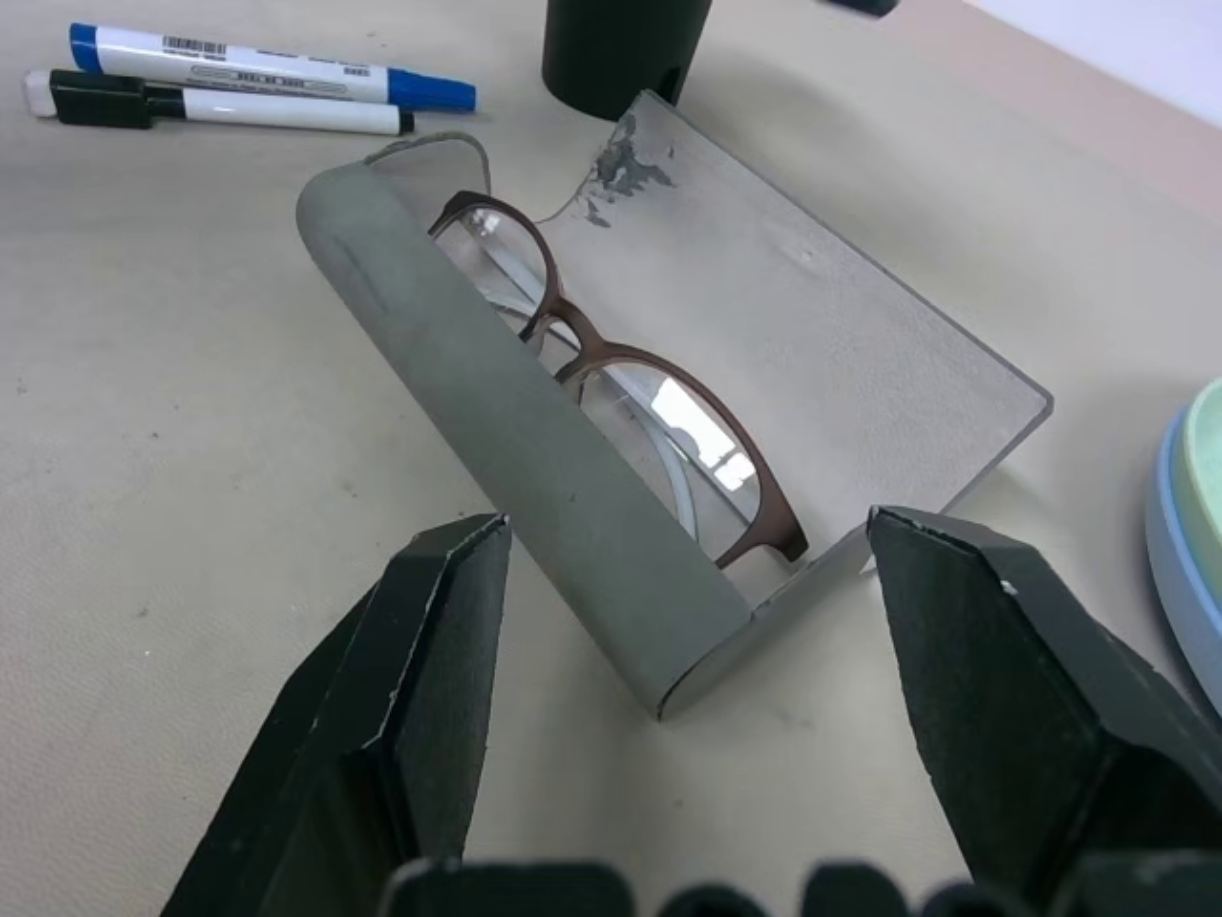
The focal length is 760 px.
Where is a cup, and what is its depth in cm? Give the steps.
Pixel: (621, 42)
Opposite edges: (543, 60), (692, 60)
Span in the image = 692 − 543 = 149 px
Physical span ≈ 5.9 cm
Distance = focal length × physical span / span in the image = 760 × 5.9 / 149 = 30.1 cm
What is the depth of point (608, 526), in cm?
12.8
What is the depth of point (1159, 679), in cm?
6.3
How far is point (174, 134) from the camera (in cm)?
22.4
